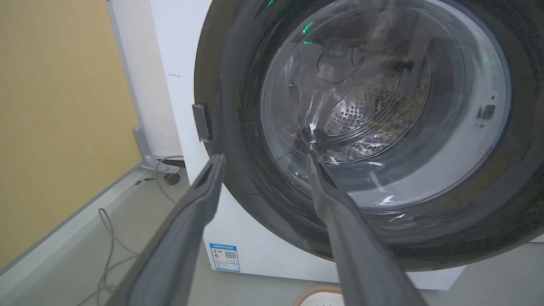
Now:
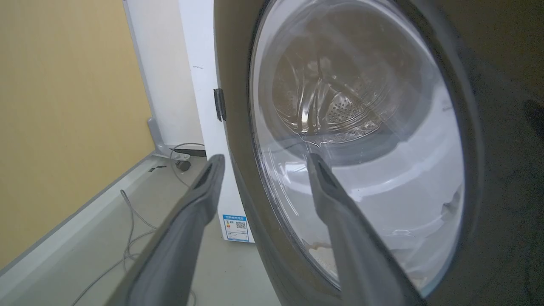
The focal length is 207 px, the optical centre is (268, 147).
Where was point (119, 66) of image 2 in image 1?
[101, 72]
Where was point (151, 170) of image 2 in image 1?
[137, 183]
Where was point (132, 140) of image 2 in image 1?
[115, 151]
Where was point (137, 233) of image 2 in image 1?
[116, 259]
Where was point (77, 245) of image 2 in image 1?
[49, 272]
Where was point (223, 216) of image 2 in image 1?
[210, 244]
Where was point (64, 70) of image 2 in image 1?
[36, 76]
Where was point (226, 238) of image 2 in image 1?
[214, 267]
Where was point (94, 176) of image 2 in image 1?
[70, 193]
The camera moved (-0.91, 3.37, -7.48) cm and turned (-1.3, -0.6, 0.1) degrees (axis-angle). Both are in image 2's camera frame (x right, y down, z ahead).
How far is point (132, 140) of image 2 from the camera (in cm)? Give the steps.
In image 1: (115, 151)
Lens distortion: small
Corrected for the turn = (115, 151) rotated by (1.3, 0.6, -0.1) degrees = (118, 147)
Disparity in x = 118 - 132 = -14 px
Pixels from centre = 118 - 268 = -150 px
Depth = (focal length * move right - pixels from centre * move ahead) / disparity = (207 * (-0.91) - (-150) * (-7.48)) / (-14) = (-188.37 - 1122) / (-14) = -1310.37 / (-14) = 93.6 cm
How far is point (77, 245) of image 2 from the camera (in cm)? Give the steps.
In image 1: (49, 272)
Lens distortion: too large to triangulate
Depth by eye ≈ 67.7 cm
